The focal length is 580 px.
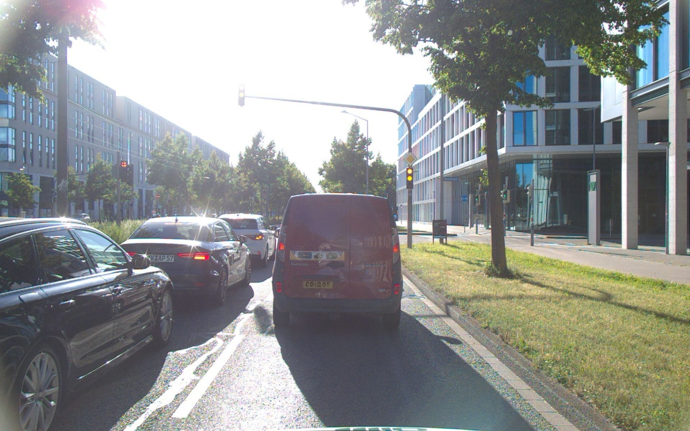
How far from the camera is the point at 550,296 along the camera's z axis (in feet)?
32.6

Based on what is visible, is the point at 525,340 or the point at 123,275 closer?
the point at 123,275

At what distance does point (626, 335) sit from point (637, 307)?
2522mm

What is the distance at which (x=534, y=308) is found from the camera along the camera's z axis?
877 cm

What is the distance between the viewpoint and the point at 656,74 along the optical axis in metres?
27.2

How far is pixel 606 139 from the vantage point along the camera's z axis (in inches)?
1892

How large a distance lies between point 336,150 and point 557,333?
61.8 meters

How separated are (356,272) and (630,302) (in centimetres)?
507

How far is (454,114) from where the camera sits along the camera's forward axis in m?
70.6

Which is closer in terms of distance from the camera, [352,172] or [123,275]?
[123,275]

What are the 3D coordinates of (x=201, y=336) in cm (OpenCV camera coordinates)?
(-187, 149, 730)

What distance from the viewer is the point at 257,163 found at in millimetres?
68466

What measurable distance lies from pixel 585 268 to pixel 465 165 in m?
48.0

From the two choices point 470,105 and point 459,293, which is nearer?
point 459,293

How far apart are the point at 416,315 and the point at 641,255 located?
717 inches

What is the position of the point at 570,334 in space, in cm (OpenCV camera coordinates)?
(260, 138, 686)

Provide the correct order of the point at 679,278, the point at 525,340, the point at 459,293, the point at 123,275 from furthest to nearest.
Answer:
1. the point at 679,278
2. the point at 459,293
3. the point at 525,340
4. the point at 123,275

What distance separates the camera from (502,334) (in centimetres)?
714

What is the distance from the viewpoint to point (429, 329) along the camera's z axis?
26.3 feet

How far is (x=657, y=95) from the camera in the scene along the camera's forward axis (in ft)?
87.9

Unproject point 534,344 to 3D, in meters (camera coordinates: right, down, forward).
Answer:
(1.99, 1.37, 6.26)

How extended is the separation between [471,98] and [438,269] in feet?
13.3

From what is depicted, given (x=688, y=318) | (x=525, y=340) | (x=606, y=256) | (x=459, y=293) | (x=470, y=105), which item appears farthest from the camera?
(x=606, y=256)
